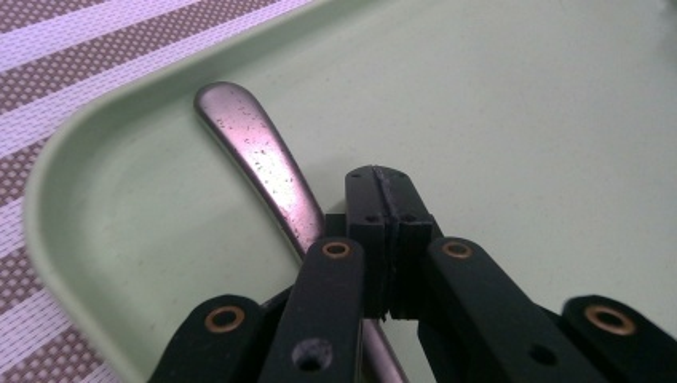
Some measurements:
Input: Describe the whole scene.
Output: A shiny metal utensil, with its rounded handle showing, lies on a pale green tray. The tray sits on a woven mat, and a black gripper with brass-coloured rings at its joints partly covers the utensil.
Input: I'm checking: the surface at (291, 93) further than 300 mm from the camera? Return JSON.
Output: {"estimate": false}
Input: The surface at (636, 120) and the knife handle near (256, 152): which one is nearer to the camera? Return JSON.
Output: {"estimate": "knife handle near (256, 152)"}
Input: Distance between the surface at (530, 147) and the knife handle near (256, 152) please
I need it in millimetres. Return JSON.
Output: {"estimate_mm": 118}
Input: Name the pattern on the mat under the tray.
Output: Light and dark stripes
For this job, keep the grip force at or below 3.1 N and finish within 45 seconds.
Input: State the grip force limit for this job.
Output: The grip force limit is 3.1 N.
